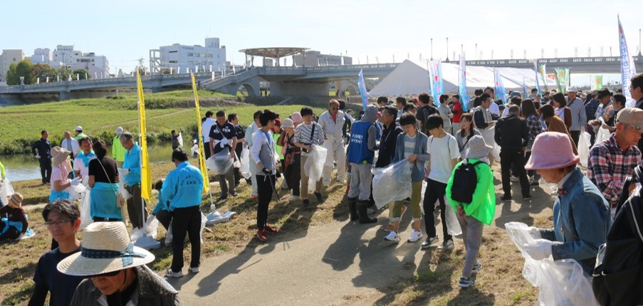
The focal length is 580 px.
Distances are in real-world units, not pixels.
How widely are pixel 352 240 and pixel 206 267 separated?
6.84ft

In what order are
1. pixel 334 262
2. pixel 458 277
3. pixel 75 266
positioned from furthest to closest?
pixel 334 262
pixel 458 277
pixel 75 266

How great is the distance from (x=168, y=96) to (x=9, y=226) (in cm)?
5406

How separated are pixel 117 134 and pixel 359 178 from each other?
4812 millimetres

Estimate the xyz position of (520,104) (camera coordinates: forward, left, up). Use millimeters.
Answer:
(10890, -3788, 913)

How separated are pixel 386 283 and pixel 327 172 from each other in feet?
17.7

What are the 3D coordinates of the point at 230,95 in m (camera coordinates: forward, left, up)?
(68.31, 10.76, 6.78)

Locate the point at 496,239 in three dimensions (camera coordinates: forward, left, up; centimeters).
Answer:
(758, -231, -114)

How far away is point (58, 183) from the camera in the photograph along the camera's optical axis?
856 centimetres

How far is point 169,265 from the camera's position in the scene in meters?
7.81

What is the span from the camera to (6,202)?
11279mm

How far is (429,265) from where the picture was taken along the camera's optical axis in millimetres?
6873

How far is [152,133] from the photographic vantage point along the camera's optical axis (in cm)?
3589

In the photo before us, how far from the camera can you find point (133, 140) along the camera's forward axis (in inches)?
335

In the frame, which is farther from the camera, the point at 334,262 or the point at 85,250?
the point at 334,262

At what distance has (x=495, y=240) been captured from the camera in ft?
24.7

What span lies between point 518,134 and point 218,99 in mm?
54663

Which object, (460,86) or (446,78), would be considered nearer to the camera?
(460,86)

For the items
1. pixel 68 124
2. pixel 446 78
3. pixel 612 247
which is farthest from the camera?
pixel 68 124

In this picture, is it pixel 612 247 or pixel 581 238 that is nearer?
pixel 612 247

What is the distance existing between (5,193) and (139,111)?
16.0 feet

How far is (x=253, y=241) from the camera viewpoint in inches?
345

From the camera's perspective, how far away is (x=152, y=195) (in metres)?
13.3
